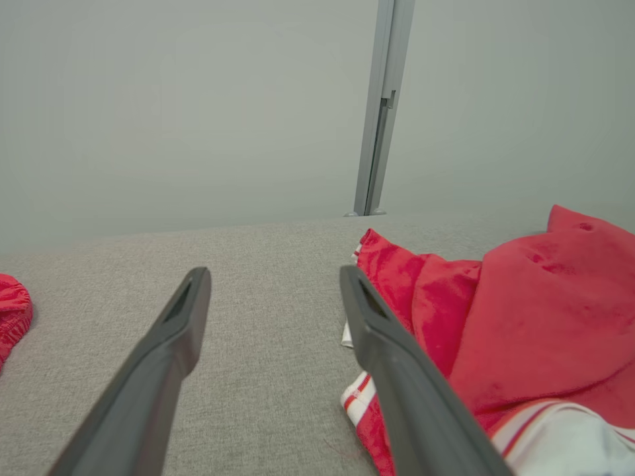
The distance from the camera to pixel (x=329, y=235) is 16.2 inches.
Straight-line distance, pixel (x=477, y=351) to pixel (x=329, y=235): 9.1 inches.
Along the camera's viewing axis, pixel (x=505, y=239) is 16.3 inches out.
